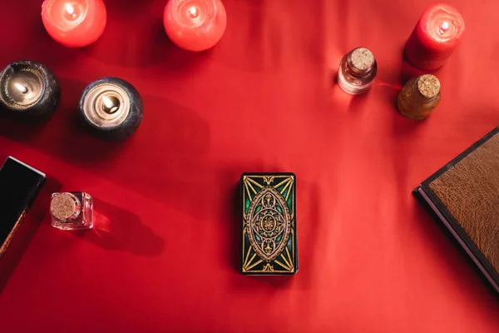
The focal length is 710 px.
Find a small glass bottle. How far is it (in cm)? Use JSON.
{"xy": [357, 71], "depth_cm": 80.9}
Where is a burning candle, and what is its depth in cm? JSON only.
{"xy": [435, 37], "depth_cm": 81.3}
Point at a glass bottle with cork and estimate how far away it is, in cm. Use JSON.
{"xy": [419, 96], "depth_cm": 80.1}
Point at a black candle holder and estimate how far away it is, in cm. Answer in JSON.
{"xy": [111, 108], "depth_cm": 79.5}
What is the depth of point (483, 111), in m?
0.850
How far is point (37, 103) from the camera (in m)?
0.786
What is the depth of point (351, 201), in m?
0.830
